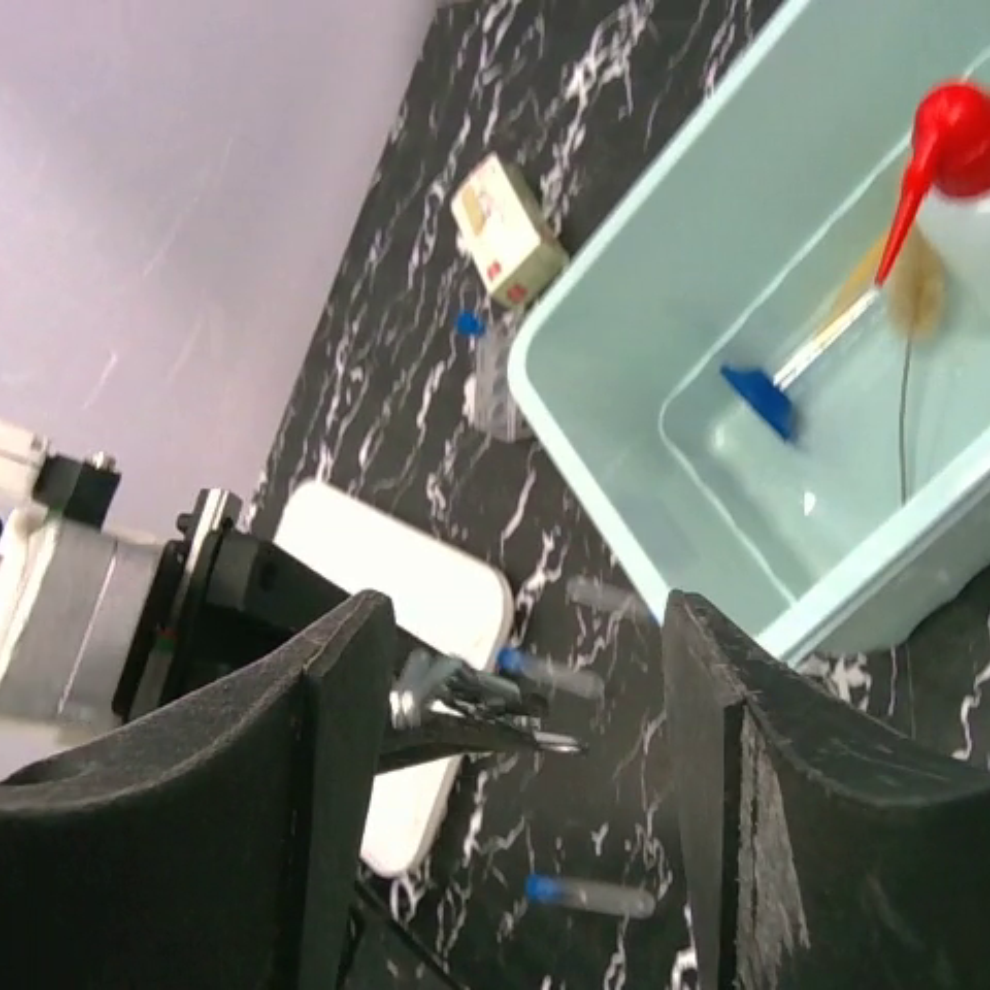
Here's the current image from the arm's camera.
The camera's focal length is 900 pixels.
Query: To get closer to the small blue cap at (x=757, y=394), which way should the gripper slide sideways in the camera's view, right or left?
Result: right
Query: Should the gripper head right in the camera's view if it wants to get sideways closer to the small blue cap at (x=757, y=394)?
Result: yes
